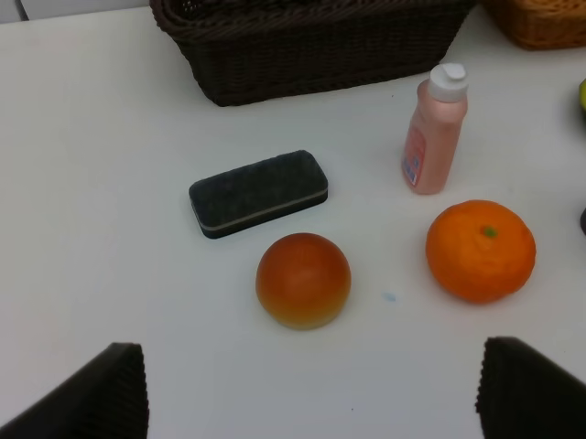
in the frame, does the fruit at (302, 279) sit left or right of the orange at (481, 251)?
left

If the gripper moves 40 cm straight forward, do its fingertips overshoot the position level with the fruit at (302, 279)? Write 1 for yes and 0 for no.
1

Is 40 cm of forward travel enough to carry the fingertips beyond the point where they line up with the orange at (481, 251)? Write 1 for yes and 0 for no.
1

